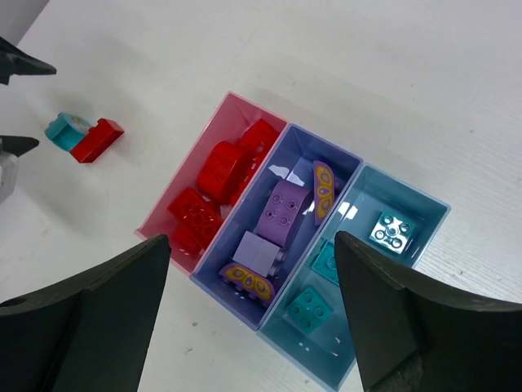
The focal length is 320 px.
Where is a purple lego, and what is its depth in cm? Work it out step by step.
Pixel: (281, 216)
Edges: (271, 241), (296, 185)
Apparent size = sqrt((296 - 271)**2 + (241 - 185)**2) = 61 px
Actual size ~ 5.9 cm
Depth = focal length * actual size / apparent size = 320 * 5.9 / 61 = 31.0 cm
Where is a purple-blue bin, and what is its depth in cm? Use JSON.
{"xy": [298, 147], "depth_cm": 32.9}
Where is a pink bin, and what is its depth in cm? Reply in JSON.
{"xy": [236, 114], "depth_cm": 34.0}
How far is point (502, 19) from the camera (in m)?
0.329
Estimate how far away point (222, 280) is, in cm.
31.8
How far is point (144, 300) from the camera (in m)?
0.119
